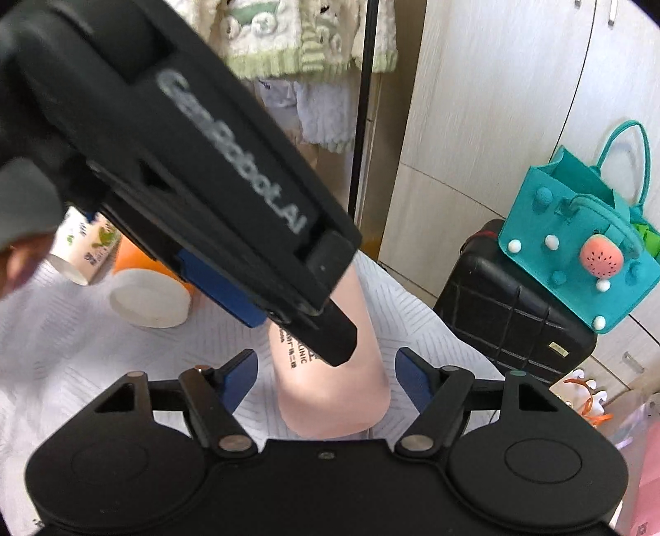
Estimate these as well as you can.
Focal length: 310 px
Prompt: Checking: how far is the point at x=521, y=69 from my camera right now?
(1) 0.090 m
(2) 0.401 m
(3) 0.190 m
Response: (2) 0.401 m

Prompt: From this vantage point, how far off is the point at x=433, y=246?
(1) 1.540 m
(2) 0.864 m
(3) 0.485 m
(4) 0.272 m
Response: (2) 0.864 m

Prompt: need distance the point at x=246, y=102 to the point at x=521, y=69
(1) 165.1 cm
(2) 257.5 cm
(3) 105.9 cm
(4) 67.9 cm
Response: (4) 67.9 cm

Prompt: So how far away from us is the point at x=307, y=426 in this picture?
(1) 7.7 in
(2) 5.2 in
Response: (2) 5.2 in

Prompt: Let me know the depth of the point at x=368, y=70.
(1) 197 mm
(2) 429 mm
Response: (2) 429 mm

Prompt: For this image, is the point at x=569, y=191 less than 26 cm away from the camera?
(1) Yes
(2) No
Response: (2) No

